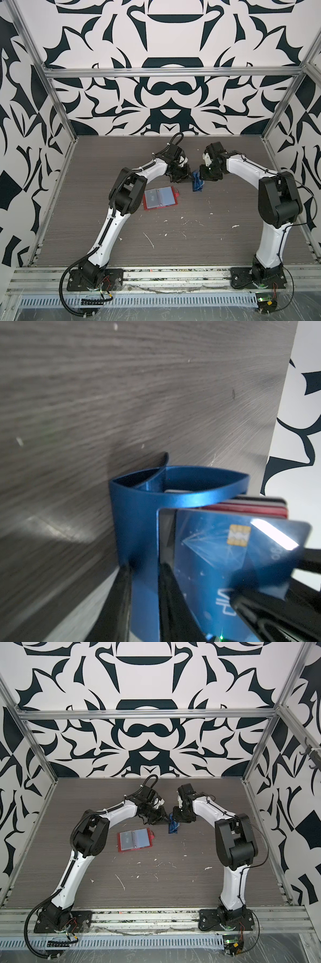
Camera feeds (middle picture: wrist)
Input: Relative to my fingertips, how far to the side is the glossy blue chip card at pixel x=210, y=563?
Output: Right: 3.2 centimeters
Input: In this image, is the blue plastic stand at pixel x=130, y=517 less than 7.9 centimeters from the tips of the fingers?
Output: Yes
